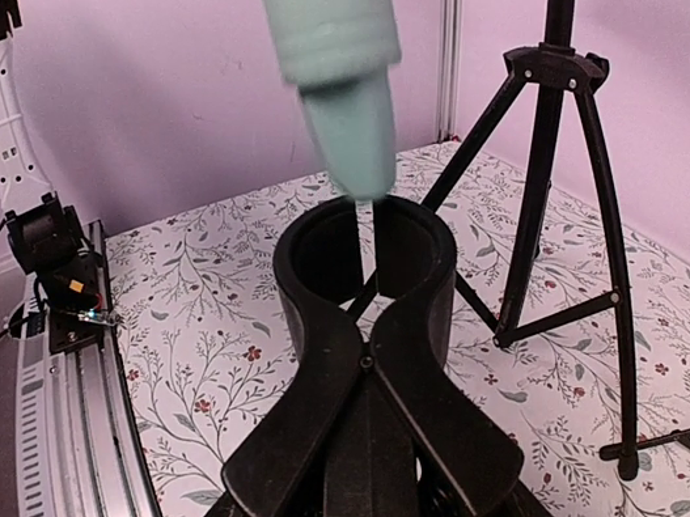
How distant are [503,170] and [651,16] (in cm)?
38.6

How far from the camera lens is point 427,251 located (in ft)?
0.397

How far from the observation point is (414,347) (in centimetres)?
8.7

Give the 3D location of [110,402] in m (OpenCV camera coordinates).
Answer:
(-0.230, 0.138, 0.379)

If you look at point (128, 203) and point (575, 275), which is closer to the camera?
point (575, 275)

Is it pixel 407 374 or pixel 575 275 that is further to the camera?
pixel 575 275

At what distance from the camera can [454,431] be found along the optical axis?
0.071 metres

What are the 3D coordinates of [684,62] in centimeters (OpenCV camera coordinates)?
(46.2, -27.7, 44.8)

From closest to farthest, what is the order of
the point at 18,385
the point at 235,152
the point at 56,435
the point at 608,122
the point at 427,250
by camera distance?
the point at 427,250 < the point at 56,435 < the point at 18,385 < the point at 608,122 < the point at 235,152

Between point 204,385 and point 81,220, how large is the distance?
455 millimetres

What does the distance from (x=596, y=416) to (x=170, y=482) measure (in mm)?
373

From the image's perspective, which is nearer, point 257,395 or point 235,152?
point 257,395

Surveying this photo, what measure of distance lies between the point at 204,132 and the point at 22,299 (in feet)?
1.301

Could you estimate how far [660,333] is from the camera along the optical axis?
41.4 cm

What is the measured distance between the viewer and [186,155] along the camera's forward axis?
0.719m

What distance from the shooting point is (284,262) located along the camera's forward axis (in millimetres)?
117

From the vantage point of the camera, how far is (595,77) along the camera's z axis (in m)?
0.239

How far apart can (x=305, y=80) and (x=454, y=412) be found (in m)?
0.076

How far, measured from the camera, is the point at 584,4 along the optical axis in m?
0.552

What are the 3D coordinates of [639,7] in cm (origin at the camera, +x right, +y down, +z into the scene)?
(41.7, -36.9, 47.3)

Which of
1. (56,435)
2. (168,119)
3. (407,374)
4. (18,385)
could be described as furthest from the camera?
(168,119)

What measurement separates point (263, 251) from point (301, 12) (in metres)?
0.507

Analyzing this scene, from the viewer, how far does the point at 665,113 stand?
50.3 cm
